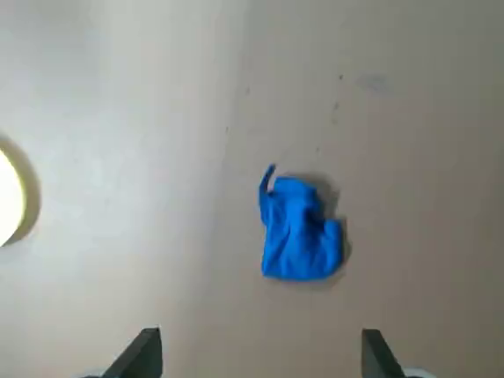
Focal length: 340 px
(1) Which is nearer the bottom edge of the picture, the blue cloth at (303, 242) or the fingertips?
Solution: The fingertips.
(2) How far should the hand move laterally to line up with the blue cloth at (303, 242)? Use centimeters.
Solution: 3.7 cm to the right.
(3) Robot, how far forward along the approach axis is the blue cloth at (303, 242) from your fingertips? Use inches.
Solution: 12.3 in.
